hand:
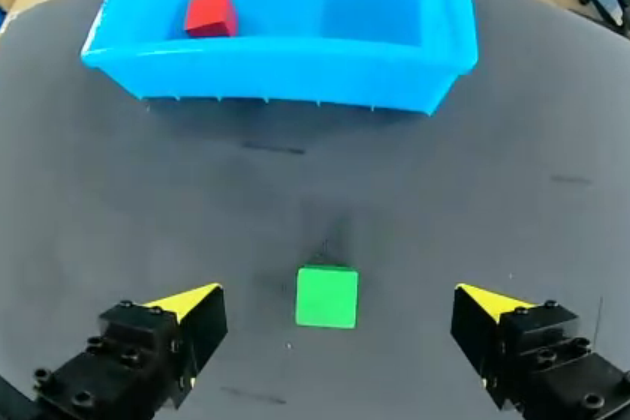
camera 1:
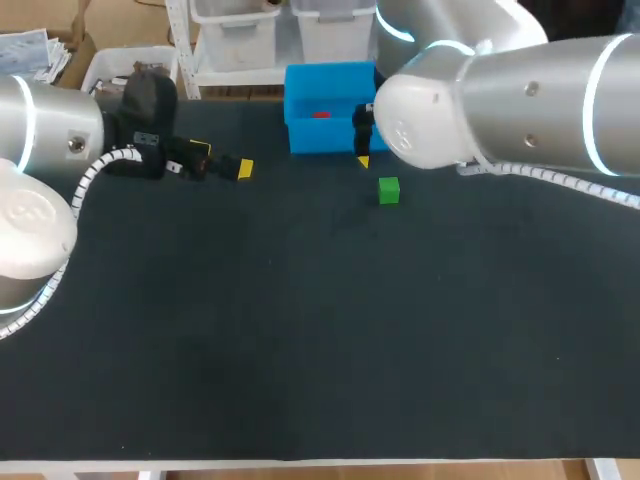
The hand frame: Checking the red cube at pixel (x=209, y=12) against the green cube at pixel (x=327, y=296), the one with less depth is the green cube.
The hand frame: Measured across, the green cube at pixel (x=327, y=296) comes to 3 cm.
